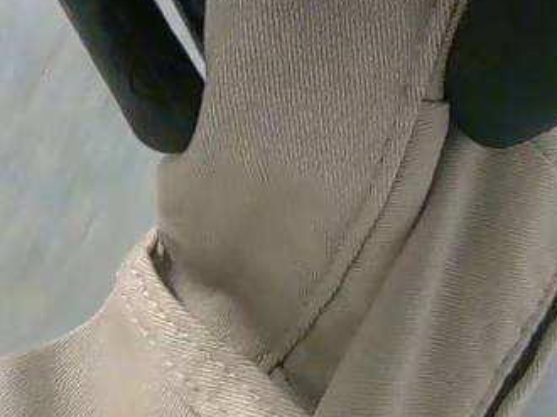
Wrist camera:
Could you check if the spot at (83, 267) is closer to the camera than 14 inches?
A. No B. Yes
A.
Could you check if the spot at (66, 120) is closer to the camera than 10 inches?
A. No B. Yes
A.
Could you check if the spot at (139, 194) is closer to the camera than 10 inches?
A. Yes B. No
B.
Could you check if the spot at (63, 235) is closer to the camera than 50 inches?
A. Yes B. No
A.
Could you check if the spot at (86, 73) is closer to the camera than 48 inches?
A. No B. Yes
B.
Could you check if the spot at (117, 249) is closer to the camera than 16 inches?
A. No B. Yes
A.
